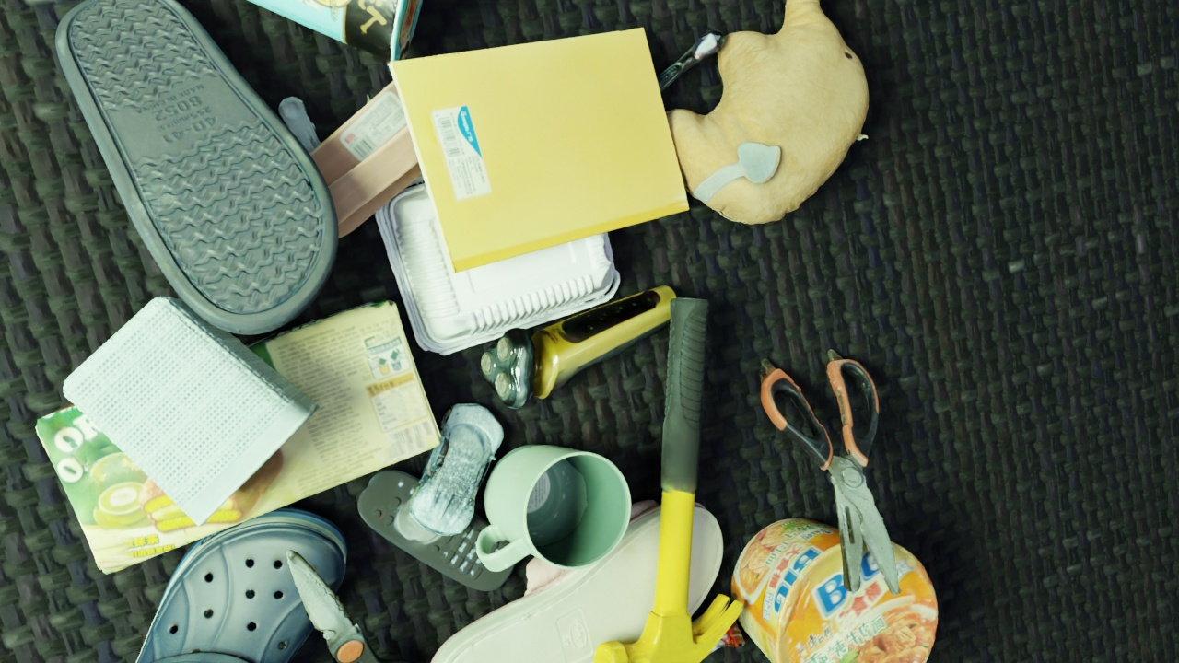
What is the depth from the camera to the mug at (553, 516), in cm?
63.5
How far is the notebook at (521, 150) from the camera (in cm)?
60.7
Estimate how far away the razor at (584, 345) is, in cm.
67.0
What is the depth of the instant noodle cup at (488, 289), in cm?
64.2
